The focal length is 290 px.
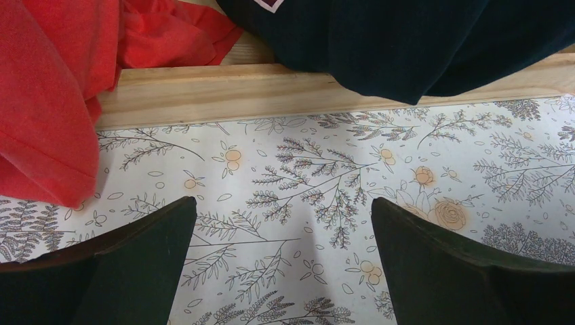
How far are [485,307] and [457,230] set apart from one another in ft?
0.653

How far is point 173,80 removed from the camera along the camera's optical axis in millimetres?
214

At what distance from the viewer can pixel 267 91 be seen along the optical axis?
0.794 ft

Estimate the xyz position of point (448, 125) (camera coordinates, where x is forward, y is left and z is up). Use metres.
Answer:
(0.299, -0.165, 0.041)

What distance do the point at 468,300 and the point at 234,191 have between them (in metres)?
0.182

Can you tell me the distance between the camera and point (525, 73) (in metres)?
0.294

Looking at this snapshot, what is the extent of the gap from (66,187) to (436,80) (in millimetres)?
213

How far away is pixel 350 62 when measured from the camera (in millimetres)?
163

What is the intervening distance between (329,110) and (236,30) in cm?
13.8

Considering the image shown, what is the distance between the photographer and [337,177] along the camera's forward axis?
0.249 m

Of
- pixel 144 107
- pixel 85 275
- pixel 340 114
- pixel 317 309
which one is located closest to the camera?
pixel 85 275

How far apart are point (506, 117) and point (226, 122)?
302 mm

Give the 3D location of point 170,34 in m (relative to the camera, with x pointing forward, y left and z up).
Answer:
(0.242, 0.099, 0.109)

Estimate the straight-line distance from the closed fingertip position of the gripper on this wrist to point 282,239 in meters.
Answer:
0.075

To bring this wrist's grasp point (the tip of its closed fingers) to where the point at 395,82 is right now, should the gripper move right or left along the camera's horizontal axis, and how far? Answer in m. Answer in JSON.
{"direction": "right", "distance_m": 0.060}

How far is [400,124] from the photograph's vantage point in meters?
0.290

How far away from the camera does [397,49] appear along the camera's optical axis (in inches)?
5.31

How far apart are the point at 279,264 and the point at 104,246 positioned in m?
0.140

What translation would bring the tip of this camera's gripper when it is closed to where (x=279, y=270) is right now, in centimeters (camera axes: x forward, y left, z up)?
(5.5, 0.4, -5.4)

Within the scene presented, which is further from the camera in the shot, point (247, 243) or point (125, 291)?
point (247, 243)

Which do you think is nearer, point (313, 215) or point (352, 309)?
point (352, 309)

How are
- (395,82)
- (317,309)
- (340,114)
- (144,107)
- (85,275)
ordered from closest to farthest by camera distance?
1. (85,275)
2. (395,82)
3. (317,309)
4. (144,107)
5. (340,114)

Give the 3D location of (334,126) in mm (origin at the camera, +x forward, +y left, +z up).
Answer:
(277, -43, 36)

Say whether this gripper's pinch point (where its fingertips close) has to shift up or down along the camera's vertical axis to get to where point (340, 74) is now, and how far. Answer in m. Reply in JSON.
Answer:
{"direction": "up", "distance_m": 0.076}

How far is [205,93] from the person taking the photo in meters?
0.230

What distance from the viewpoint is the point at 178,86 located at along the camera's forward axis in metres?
0.217

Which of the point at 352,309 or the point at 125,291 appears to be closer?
the point at 125,291
